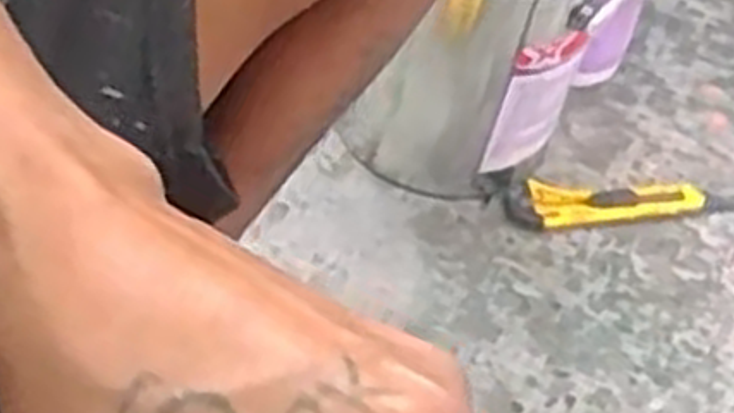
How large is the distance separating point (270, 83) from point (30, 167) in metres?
0.27

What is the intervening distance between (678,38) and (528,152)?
227mm

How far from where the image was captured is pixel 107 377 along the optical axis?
9.16 inches

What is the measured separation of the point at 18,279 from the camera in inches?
9.65

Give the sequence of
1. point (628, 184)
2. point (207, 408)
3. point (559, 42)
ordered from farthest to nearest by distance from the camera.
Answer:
1. point (628, 184)
2. point (559, 42)
3. point (207, 408)

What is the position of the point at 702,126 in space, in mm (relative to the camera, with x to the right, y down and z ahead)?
(253, -61, 978)

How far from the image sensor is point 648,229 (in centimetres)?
90.3

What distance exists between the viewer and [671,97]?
3.252ft

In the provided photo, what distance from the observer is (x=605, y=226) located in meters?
0.90

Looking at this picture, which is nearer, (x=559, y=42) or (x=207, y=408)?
(x=207, y=408)

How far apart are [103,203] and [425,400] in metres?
0.08

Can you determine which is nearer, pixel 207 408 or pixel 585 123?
pixel 207 408

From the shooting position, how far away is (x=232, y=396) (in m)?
0.23

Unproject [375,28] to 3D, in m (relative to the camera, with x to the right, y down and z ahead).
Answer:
(0.003, -0.073, 0.512)

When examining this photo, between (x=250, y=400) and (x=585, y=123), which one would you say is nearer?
(x=250, y=400)

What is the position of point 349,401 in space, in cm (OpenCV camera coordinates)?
(-0.3, 3.6, 23.5)

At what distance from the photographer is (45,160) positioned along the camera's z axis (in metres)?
0.26

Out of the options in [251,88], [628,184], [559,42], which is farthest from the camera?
[628,184]

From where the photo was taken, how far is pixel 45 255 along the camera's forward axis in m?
0.24

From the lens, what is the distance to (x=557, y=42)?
77.5 cm

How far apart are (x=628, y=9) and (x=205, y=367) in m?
0.79

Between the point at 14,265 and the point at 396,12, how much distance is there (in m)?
0.29
